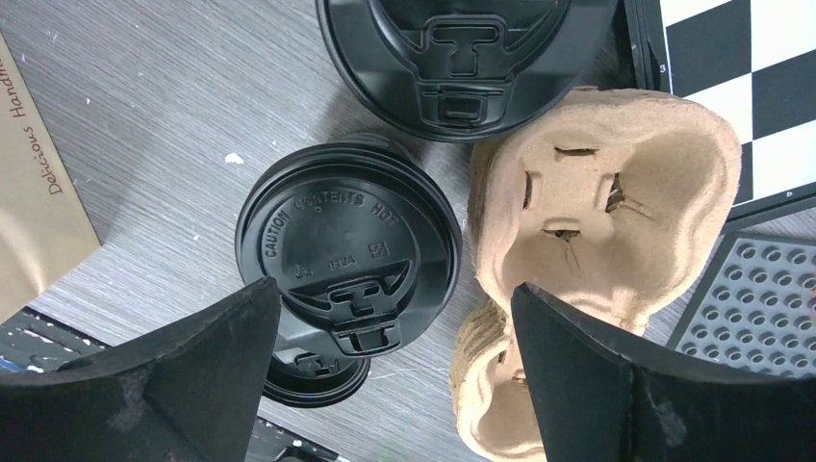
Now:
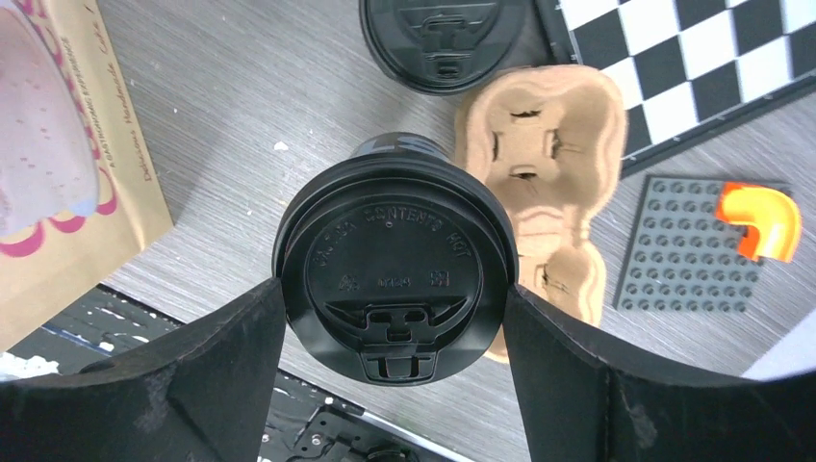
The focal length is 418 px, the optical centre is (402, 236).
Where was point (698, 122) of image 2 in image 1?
out of view
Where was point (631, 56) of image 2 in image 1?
[752, 72]
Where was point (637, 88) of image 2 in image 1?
[750, 120]
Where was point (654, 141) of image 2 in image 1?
[756, 196]
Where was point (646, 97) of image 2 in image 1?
[759, 134]
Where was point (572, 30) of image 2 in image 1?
[668, 26]
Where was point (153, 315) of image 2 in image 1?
[87, 341]
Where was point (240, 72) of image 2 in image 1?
[173, 54]
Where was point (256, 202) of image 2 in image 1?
[204, 226]
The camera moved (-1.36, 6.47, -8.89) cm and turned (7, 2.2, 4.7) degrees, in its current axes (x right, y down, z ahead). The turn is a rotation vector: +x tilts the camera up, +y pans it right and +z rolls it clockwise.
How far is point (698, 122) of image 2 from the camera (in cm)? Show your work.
Match in image 1: out of view, so can't triangulate
Depth ≈ 31.9 cm
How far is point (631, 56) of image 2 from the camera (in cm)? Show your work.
Match in image 1: (752, 72)
Lens distortion: small
Without the rotation = (752, 72) rotated by (-7, -2.2, -4.7) degrees = (700, 107)
Disparity in x = 700 - 631 = 69 px
Pixels from centre = 700 - 402 = 298 px
Depth = (focal length * move right - pixels from centre * move ahead) / disparity = (418 * (-1.36) - 298 * (-8.89)) / 69 = (-568.48 - (-2649.22)) / 69 = 2080.74 / 69 = 30.2 cm
